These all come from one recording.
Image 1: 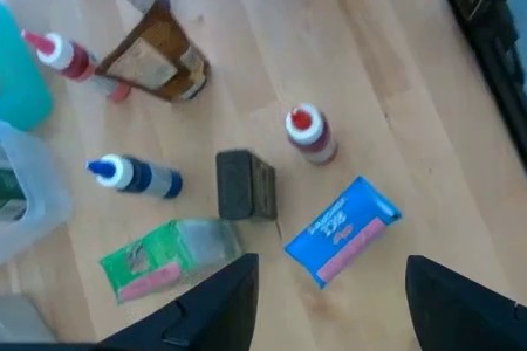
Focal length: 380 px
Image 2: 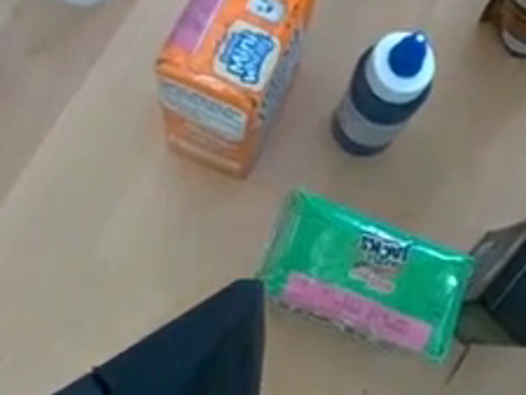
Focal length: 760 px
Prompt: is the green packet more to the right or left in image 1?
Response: Left.

